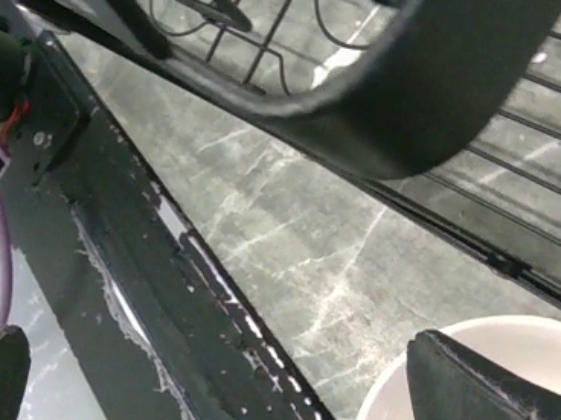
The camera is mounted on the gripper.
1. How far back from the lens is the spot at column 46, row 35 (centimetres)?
The spot at column 46, row 35 sits about 51.6 centimetres away.
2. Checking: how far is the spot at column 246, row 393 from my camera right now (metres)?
Maybe 0.339 metres.
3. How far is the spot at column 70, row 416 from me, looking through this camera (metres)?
Roughly 0.408 metres.
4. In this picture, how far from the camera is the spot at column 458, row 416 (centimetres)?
Estimated at 11.3 centimetres.
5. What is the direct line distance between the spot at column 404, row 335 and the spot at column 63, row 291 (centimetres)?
~24.7 centimetres
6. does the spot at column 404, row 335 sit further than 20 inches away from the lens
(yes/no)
No.
